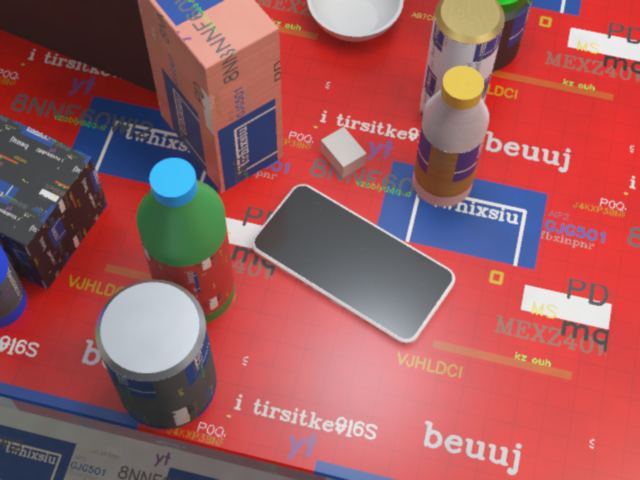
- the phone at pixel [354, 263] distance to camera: 86.7 centimetres.
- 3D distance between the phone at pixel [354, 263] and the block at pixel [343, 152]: 9.9 centimetres.
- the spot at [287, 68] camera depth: 96.6 centimetres.
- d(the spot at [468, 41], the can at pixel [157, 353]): 32.8 centimetres.
